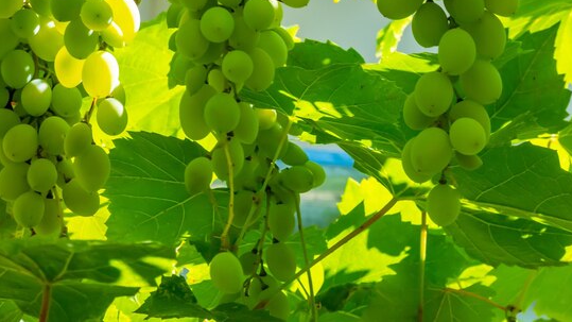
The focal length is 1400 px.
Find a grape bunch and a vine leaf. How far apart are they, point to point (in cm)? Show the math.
Grape bunch: at (236, 62), depth: about 58.7 cm
Vine leaf: at (155, 191), depth: about 74.5 cm
Offset across the image: about 8.4 cm
Depth offset = 74.5 - 58.7 = 15.8 cm
Total distance = sqrt(offset across the image^2 + depth offset^2) = sqrt(8.4^2 + 15.8^2) = 17.9 cm
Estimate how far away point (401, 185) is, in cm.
75.3
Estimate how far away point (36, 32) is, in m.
0.666
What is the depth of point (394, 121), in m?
0.686
